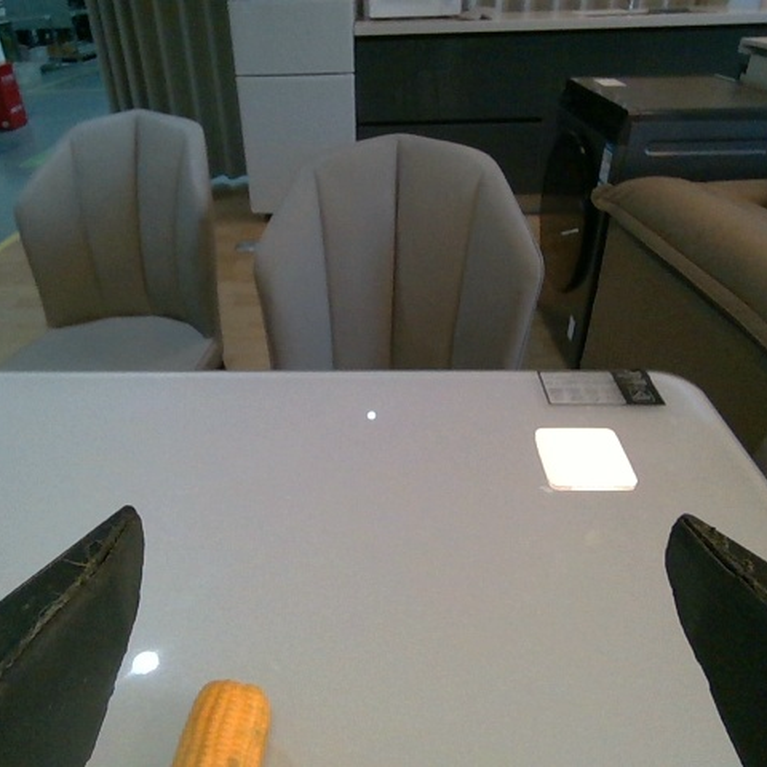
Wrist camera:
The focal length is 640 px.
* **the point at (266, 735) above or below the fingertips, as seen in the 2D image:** below
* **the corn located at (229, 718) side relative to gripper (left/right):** left
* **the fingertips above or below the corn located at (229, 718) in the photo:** above
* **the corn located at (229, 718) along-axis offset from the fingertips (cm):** 14.9
